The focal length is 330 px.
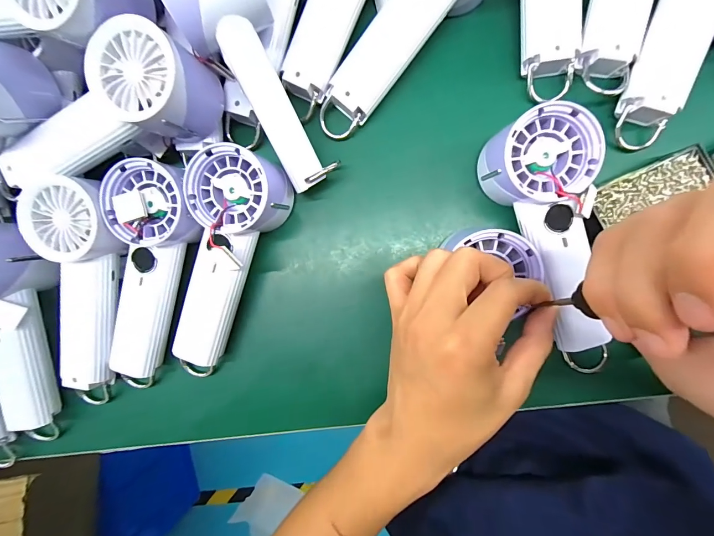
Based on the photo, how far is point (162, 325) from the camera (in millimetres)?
284

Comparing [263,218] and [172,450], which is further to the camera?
[172,450]

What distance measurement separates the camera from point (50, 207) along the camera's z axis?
25.1 centimetres

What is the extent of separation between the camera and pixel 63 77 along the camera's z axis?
0.274 metres

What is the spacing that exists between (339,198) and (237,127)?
111 mm

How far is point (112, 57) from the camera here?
219mm

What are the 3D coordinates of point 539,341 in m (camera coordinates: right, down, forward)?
(0.109, 0.044, 0.200)

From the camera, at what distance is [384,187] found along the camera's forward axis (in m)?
0.296

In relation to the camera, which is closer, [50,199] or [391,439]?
[391,439]

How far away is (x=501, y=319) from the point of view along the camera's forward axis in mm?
174

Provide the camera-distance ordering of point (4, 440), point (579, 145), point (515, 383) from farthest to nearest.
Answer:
point (4, 440) > point (579, 145) > point (515, 383)

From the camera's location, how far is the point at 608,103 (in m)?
0.270

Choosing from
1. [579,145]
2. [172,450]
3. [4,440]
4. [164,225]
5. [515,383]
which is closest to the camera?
[515,383]

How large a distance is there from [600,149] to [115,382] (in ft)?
1.395

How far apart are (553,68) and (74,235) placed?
398 mm

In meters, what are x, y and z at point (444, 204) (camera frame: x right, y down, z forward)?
(0.076, -0.055, 0.292)

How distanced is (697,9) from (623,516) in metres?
0.398

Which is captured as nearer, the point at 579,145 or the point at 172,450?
the point at 579,145

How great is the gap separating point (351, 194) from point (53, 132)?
0.886 ft

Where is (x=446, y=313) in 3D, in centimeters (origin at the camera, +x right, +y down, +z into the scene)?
(5.0, 2.5, 18.6)

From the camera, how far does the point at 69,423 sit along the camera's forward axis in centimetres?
31.1

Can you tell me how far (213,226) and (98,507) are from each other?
34.06 inches

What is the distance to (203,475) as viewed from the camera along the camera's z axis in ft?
3.993
